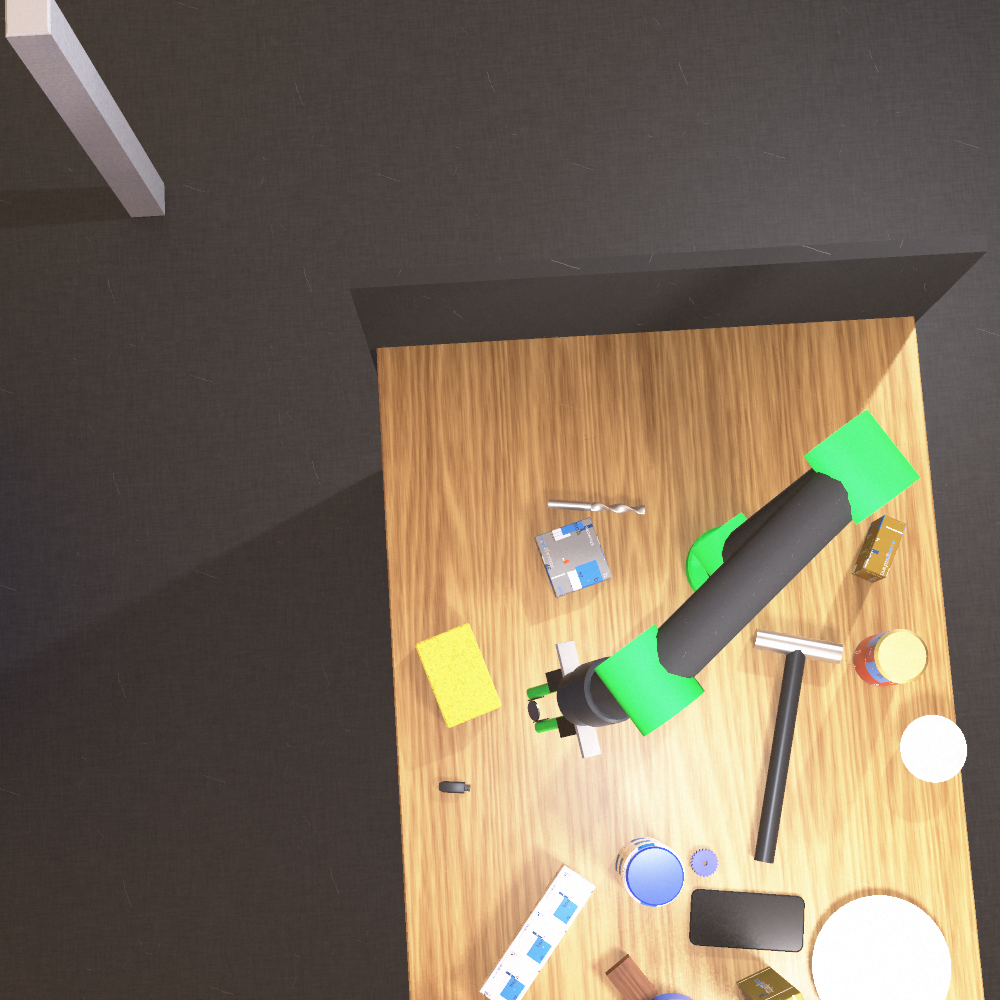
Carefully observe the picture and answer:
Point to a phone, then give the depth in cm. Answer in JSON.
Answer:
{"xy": [747, 920], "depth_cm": 198.9}

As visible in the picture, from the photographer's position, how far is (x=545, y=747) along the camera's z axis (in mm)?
2028

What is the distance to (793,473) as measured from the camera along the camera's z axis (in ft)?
6.828

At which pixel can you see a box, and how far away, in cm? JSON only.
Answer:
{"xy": [879, 549], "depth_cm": 199.4}

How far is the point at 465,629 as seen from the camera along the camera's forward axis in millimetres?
2013

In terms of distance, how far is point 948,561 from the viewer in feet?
9.821

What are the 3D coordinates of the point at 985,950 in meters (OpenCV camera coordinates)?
(0.879, 0.816, 2.889)

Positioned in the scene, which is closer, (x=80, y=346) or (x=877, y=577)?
(x=877, y=577)

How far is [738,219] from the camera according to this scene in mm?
3091

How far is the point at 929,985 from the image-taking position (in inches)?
77.77

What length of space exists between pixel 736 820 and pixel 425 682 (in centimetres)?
43.0

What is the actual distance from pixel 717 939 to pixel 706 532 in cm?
50.8

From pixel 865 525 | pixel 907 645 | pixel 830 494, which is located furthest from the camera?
pixel 865 525

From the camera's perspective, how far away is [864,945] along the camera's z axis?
1.989m

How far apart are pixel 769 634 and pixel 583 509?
28.5 cm

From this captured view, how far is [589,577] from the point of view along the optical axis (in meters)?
2.032

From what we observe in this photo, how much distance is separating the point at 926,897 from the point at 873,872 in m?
0.072

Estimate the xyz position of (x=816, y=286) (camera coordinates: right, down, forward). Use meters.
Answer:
(0.384, -0.259, 1.937)

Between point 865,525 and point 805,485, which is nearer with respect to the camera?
point 805,485
